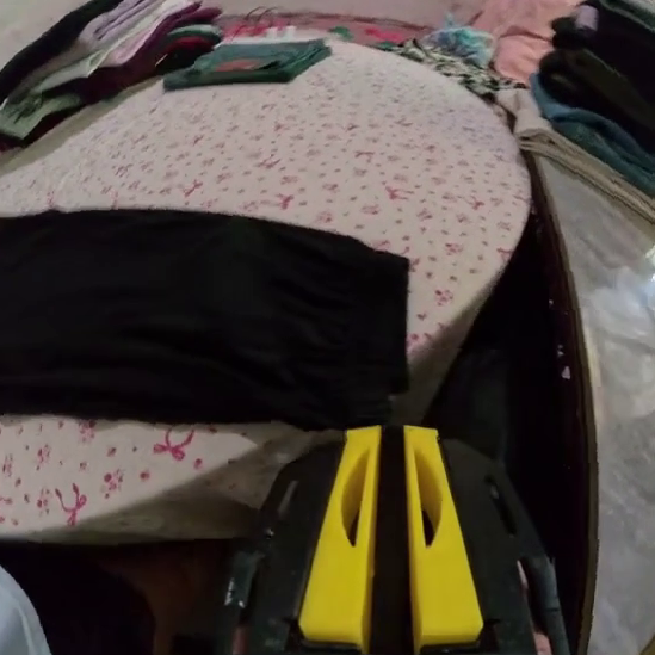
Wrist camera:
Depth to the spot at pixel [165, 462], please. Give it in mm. 194 millimetres
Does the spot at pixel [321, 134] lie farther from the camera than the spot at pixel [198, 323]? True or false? true
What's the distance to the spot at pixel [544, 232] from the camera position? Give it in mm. 354 millimetres
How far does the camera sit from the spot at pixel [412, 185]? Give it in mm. 363 millimetres
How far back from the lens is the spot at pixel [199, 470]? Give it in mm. 191 millimetres
